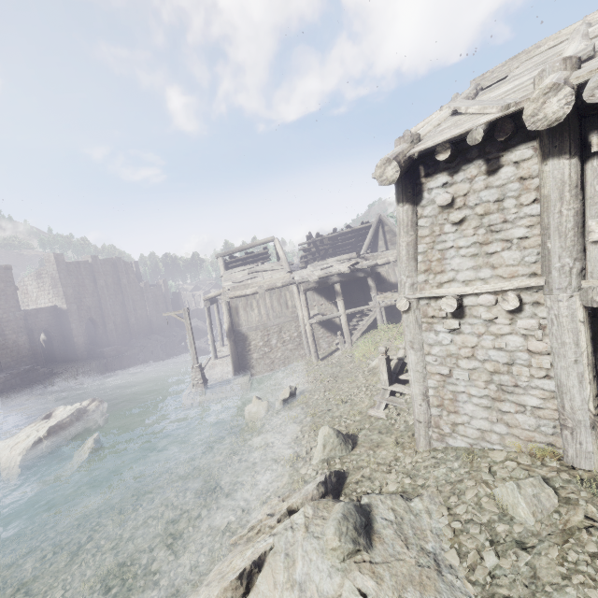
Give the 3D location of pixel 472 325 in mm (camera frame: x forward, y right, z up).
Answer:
(5906, 3424, -526)

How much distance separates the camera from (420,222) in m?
6.45

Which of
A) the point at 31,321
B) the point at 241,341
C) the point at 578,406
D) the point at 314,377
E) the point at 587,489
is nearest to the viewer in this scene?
the point at 587,489

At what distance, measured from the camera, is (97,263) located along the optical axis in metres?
39.8

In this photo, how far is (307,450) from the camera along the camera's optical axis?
913 centimetres

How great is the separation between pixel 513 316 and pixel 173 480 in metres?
10.8

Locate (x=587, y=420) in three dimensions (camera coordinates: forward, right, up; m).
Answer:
(4.75, 4.58, -1.94)

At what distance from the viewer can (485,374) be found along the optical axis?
5.84 metres

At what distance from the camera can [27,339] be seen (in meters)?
30.0

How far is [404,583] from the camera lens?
13.5 feet

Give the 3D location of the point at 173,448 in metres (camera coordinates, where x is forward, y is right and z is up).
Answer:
(12.75, -5.36, -6.36)

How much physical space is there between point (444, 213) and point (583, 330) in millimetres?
3032

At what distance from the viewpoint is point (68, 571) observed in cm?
730

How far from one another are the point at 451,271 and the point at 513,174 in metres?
1.93

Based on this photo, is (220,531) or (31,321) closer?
(220,531)

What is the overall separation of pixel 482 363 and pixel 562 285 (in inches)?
76.5

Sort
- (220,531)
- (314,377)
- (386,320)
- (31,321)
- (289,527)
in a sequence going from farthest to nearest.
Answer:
(31,321) > (386,320) > (314,377) > (220,531) > (289,527)

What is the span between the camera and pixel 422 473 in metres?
6.30

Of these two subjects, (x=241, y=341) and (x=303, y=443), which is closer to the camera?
(x=303, y=443)

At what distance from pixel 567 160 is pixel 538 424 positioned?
14.4ft

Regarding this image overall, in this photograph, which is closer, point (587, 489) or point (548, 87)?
point (548, 87)

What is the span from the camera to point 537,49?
8.09m

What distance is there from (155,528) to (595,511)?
938 cm
